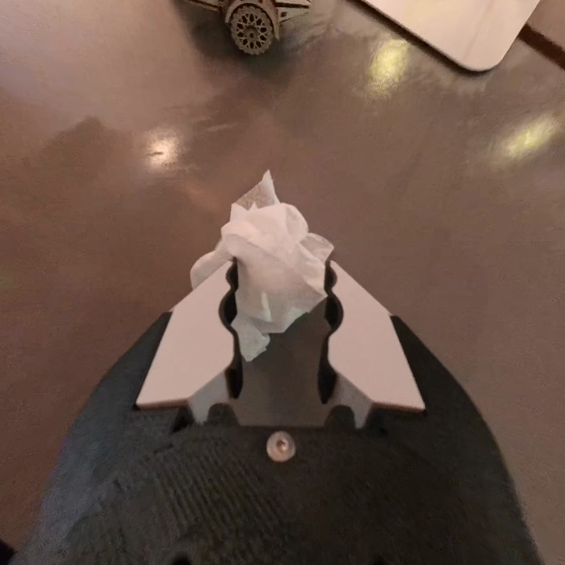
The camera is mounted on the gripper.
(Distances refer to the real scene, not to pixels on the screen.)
distance from point (315, 360) to point (310, 201) ... 0.130 m
depth at point (315, 360) ... 0.187 m
measured distance point (315, 80) to point (28, 35) ... 0.244 m
